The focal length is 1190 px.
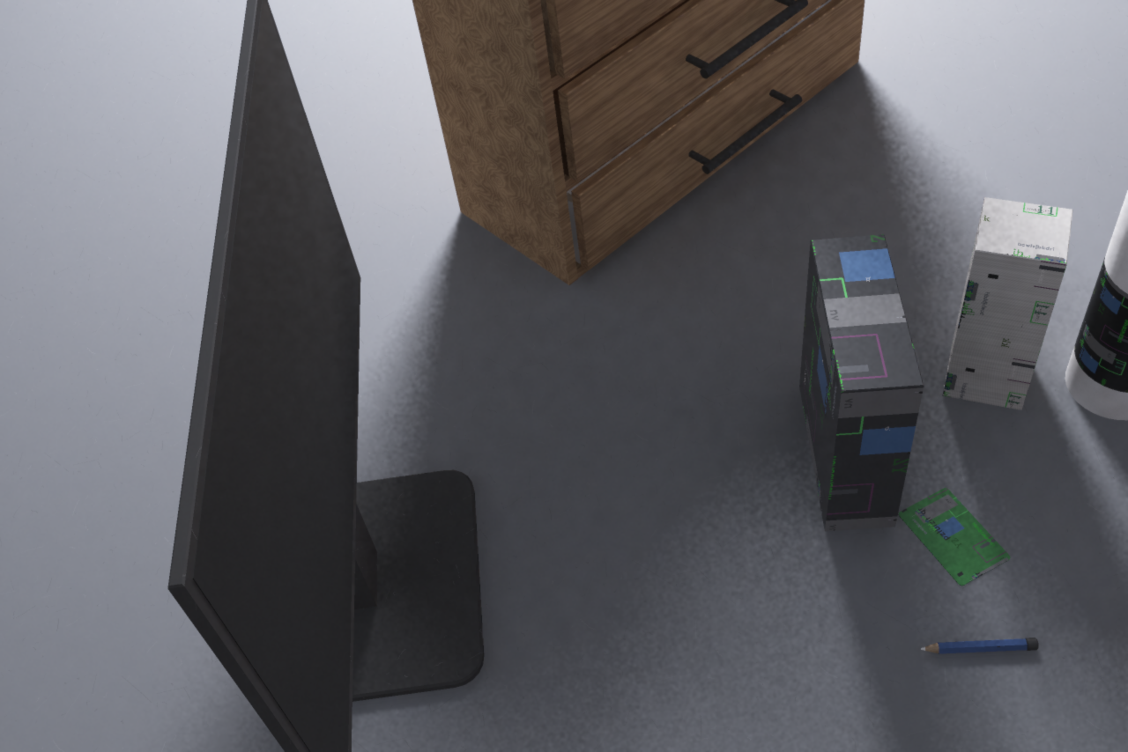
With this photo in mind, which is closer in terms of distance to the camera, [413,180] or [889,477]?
[889,477]

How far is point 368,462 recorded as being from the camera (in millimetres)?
1159

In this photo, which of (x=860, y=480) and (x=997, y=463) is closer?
(x=860, y=480)

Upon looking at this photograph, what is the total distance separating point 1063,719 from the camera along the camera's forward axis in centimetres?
92.9

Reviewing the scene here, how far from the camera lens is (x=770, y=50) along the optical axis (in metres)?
1.310

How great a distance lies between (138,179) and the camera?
147.6 centimetres

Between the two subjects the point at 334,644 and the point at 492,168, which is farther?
the point at 492,168

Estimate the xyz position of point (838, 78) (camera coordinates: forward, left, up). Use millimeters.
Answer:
(1459, -335, 363)

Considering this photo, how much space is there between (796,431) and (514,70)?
42.8 cm

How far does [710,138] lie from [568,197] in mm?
195

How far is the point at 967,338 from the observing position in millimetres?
1070

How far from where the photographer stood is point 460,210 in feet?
4.510

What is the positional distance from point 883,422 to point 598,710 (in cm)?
32.6

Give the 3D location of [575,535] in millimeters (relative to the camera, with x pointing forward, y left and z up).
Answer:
(1082, -11, -145)

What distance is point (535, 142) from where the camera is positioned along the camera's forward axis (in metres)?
1.151

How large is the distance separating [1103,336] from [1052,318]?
14.4 centimetres

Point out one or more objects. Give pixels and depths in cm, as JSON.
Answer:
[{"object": "box", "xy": [857, 382], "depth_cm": 90.9}, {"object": "card", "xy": [953, 536], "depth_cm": 104.0}]

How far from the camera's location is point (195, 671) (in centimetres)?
103.4
